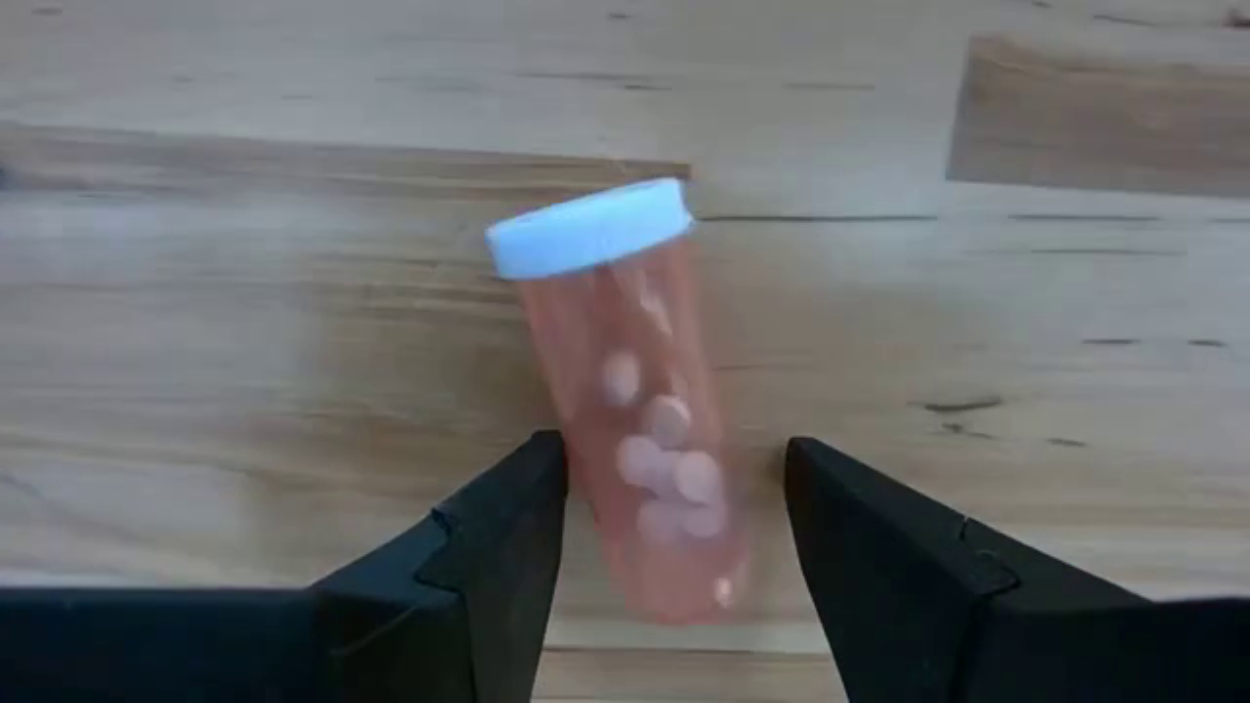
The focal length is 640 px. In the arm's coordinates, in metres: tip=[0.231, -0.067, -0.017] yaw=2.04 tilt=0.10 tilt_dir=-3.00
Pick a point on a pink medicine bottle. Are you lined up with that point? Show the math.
Pink medicine bottle: at (635, 422)
Spot straight below the gripper: (687, 467)
Offset right in the image ≈ -0.008 m
Offset up in the image ≈ 0.010 m
Image right, in the arm's axes = (cos(yaw), sin(yaw)) = (cos(2.04), sin(2.04)) = (-0.452, 0.892)
Image up, in the arm's axes = (-sin(yaw), cos(yaw)) = (-0.892, -0.452)
Move = offset right * image right + offset up * image up = -0.008 * (-0.452, 0.892) + 0.010 * (-0.892, -0.452) = (-0.005, -0.012) m
Target = tip + move = (0.231, -0.067) + (-0.005, -0.012) = (0.226, -0.079) m
Length of the move = sqrt((-0.005)^2 + (-0.012)^2) = 0.013 m
Lined up (within 0.02 m)? 0.013 < 0.02, so yes
